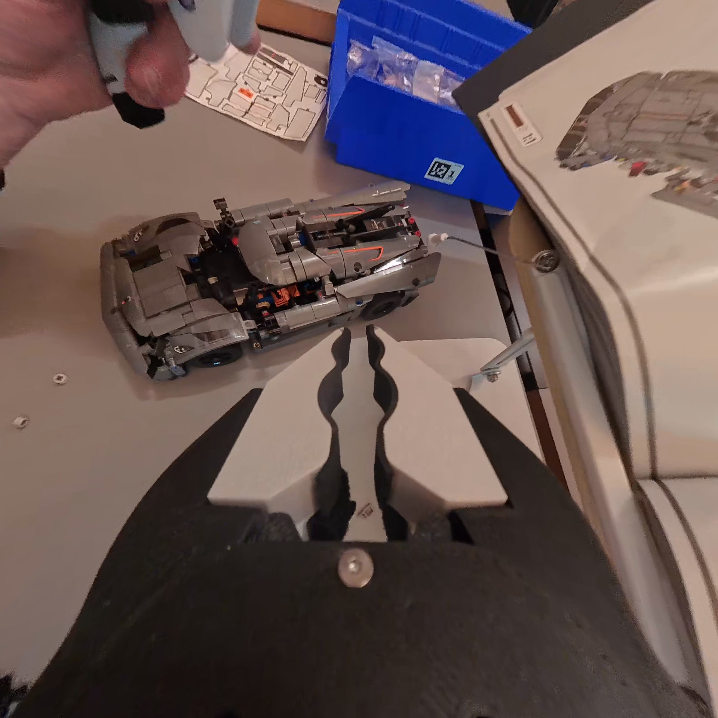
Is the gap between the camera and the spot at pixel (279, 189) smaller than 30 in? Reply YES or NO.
YES
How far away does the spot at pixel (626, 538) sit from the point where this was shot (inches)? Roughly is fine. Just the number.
5
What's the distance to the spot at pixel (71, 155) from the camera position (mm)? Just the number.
291
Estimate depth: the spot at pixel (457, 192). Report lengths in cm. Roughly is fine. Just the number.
41
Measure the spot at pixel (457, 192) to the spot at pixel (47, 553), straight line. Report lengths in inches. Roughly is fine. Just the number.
21
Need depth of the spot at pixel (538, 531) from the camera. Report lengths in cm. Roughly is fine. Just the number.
6
